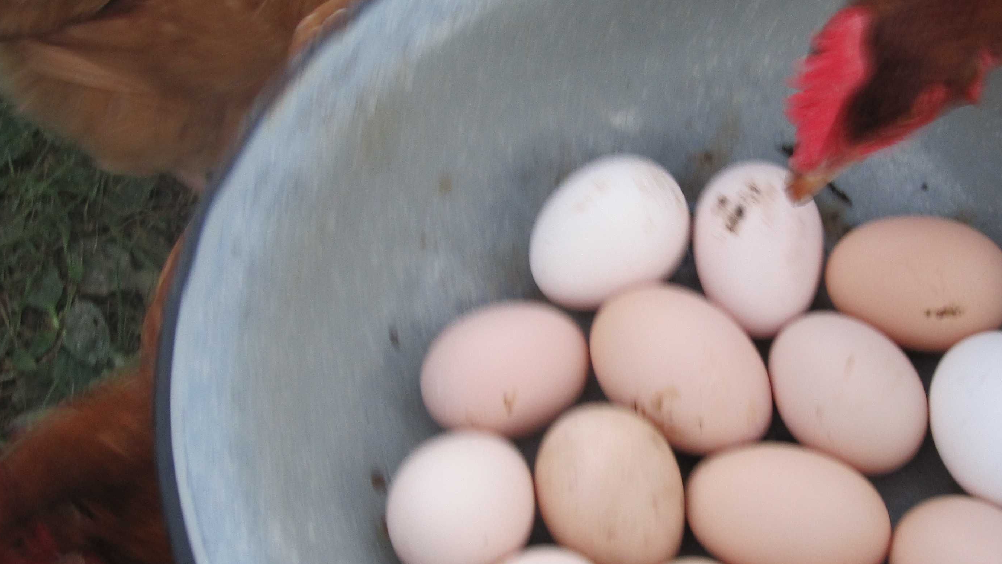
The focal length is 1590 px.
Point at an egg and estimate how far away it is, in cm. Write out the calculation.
Pixel: (787, 516)
Opposite edges: (687, 490), (887, 542)
Size in pixels = √((887 − 687)² + (542 − 490)²) = 207 px
True size ≈ 6.0 cm
Distance from the camera = focal length × true size ÷ size in pixels = 1590 × 6.0 ÷ 207 = 46.1 cm
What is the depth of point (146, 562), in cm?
47.8
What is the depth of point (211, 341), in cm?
41.1
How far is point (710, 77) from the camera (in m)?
0.50
